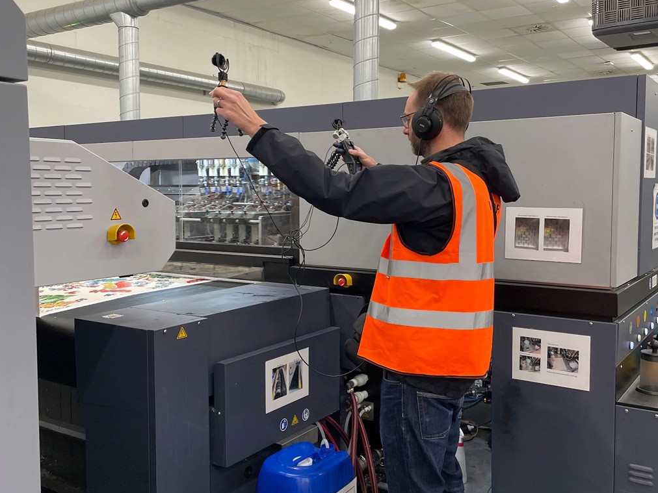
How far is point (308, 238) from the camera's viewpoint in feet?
8.20

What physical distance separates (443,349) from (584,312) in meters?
0.65

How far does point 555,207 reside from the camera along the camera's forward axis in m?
1.98

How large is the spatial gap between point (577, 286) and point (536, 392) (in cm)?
38

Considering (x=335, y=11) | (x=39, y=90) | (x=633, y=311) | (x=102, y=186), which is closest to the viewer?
(x=102, y=186)

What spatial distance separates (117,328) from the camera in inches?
64.1

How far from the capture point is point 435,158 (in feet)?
5.33

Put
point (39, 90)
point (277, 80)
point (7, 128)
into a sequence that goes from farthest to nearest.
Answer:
point (277, 80) > point (39, 90) > point (7, 128)

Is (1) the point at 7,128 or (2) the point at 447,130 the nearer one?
(1) the point at 7,128

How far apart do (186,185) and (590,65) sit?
892 cm

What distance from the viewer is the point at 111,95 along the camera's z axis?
6.39 m

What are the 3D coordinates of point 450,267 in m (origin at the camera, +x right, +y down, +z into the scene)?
(0.31, 0.05, 1.53)

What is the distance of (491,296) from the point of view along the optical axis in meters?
1.64

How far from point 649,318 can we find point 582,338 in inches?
20.7

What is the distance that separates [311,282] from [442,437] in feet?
3.34

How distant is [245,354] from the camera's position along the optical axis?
189 cm

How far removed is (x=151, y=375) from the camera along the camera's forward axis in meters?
1.58

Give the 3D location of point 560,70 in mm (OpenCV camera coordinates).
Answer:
(4038, -3078, 10381)

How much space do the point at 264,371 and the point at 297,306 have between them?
301 millimetres

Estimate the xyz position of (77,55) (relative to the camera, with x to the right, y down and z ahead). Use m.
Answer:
(-2.39, -1.82, 5.64)

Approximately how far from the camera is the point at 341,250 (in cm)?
241

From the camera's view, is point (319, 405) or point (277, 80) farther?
point (277, 80)

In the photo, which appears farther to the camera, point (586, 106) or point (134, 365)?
point (586, 106)
